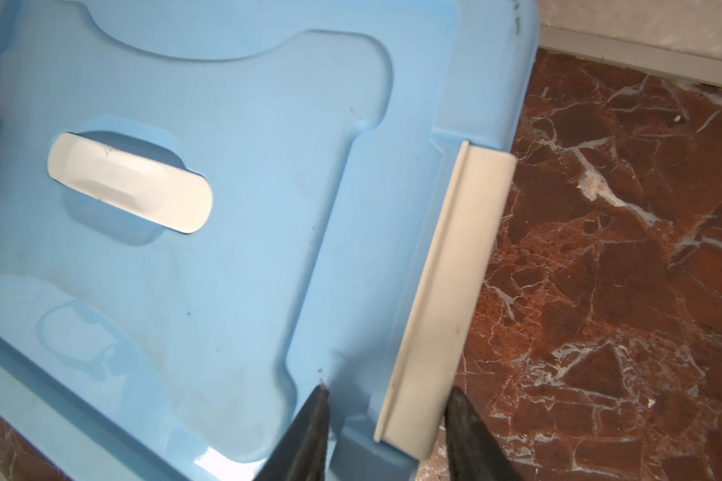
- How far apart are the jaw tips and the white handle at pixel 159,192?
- 12.9 centimetres
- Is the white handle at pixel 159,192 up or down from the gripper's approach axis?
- up
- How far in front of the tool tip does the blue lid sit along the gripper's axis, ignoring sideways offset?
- 6.5 centimetres
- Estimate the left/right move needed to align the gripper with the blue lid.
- 2.5 centimetres to the left
